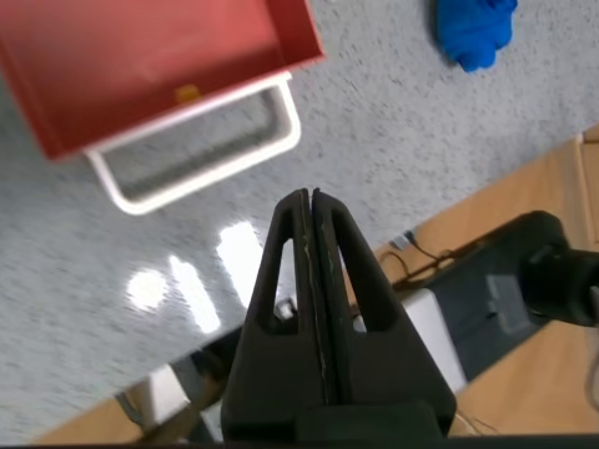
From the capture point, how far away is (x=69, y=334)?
0.295 m

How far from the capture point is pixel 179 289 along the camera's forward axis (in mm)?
326

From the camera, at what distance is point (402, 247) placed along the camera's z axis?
1438 millimetres

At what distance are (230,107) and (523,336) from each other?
1.537 ft

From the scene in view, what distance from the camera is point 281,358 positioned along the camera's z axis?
3.02 inches

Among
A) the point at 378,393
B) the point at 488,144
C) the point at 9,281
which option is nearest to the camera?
the point at 378,393

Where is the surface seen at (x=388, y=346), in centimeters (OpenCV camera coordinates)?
(1.7, 2.3, 7.8)

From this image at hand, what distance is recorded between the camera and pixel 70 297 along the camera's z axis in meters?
0.292

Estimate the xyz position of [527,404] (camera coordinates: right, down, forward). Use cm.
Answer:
(100.5, 79.8, 183.5)

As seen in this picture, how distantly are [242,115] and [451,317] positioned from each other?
1.108ft

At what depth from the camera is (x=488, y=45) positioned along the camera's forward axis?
1.203ft

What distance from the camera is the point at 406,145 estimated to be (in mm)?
398

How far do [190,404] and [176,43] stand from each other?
347 mm

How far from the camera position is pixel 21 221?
271 mm

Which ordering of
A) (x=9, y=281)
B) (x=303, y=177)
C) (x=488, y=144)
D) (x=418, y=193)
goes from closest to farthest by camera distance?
(x=9, y=281), (x=303, y=177), (x=418, y=193), (x=488, y=144)

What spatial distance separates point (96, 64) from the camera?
0.276 m

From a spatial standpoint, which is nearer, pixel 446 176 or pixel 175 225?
pixel 175 225

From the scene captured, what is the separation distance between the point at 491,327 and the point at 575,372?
73.95 inches

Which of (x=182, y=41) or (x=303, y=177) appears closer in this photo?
(x=182, y=41)

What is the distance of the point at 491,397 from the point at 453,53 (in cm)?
174.2

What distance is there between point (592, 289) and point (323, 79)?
36.4 cm

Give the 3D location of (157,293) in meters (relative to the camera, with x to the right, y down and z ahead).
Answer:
(-0.114, 0.056, 0.319)

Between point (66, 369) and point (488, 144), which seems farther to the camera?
point (488, 144)
